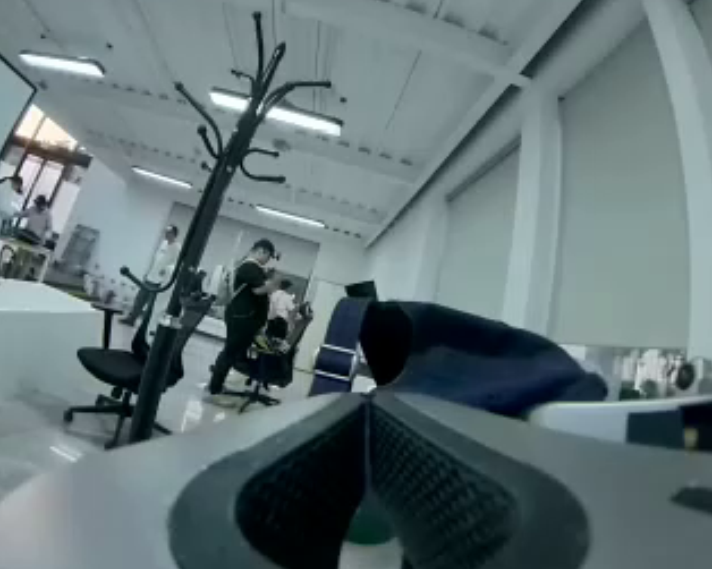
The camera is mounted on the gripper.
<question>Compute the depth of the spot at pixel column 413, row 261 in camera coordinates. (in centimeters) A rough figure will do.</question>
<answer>355 cm.</answer>
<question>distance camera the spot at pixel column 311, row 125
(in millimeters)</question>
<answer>Roughly 2612 mm.</answer>
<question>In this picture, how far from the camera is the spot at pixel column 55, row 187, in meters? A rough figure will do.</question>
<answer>4.27 m from the camera.</answer>
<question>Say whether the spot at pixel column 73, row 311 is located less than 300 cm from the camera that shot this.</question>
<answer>yes</answer>
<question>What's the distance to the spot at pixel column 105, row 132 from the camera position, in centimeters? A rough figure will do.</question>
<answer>The spot at pixel column 105, row 132 sits about 425 cm away.</answer>
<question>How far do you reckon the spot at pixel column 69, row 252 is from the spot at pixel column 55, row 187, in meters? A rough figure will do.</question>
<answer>Looks like 1.08 m.</answer>
